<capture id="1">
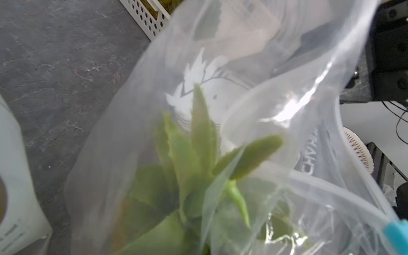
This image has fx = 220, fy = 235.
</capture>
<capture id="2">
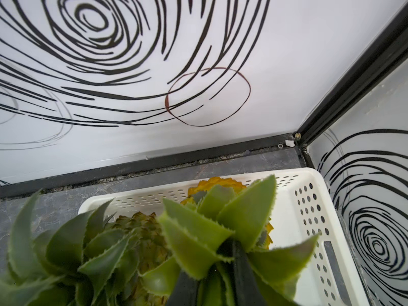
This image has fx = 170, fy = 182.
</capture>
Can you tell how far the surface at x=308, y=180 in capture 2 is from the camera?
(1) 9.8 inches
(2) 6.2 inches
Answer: 1
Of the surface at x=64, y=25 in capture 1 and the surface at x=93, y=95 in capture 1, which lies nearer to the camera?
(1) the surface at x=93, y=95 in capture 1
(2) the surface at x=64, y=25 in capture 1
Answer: 1
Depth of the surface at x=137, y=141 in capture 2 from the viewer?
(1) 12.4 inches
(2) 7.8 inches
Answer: 1
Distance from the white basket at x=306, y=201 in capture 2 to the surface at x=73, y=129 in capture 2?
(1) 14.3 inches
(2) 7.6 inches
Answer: 1
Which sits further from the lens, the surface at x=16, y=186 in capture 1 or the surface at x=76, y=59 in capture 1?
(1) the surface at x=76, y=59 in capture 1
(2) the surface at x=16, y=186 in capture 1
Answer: 1
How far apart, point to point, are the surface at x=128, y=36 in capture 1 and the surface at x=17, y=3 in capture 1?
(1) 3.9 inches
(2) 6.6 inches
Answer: 2
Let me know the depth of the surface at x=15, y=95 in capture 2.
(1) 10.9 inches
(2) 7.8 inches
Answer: 2
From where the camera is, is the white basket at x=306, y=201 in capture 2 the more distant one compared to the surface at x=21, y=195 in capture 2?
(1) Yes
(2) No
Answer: 2
